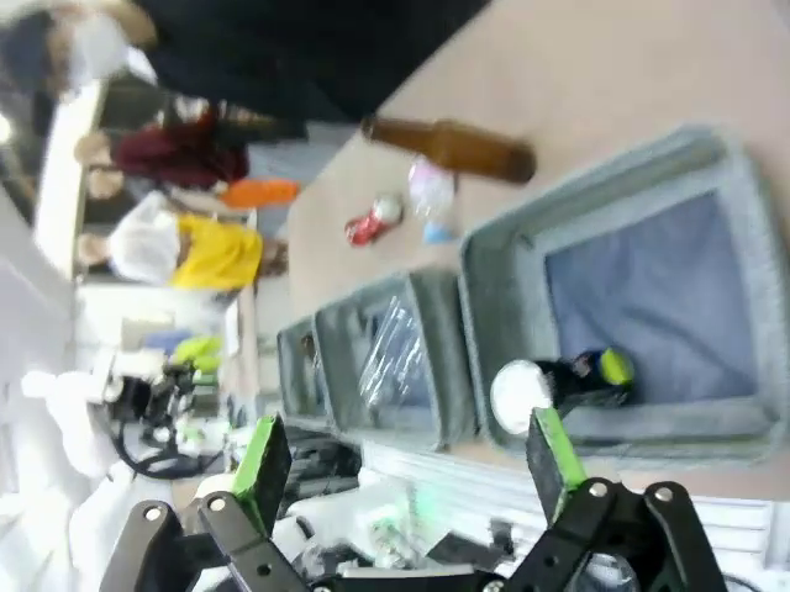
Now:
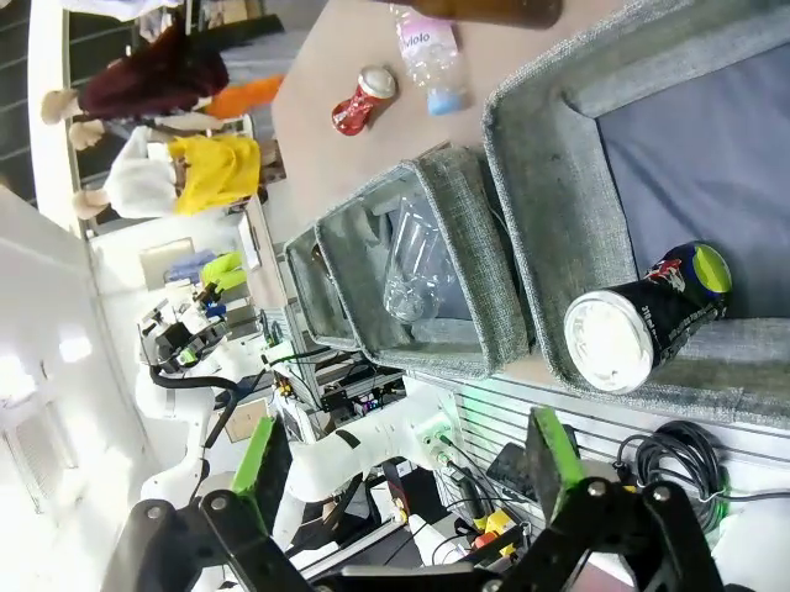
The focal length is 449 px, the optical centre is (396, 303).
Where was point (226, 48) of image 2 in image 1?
[252, 143]
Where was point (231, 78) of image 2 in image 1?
[250, 171]
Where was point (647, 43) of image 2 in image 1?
[585, 203]
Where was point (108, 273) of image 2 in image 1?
[86, 323]
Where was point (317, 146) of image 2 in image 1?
[324, 250]
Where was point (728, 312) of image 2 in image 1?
[629, 398]
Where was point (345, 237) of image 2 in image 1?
[335, 329]
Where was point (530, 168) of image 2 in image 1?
[491, 287]
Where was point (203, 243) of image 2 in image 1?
[184, 321]
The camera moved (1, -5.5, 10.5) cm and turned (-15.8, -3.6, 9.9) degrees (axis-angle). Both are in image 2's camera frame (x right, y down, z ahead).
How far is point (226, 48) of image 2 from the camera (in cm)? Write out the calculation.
In image 1: (252, 143)
Lens distortion: too large to triangulate
Estimated depth ≈ 159.7 cm
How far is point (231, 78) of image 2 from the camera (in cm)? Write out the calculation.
In image 1: (250, 171)
Lens distortion: too large to triangulate
Estimated depth ≈ 173.4 cm
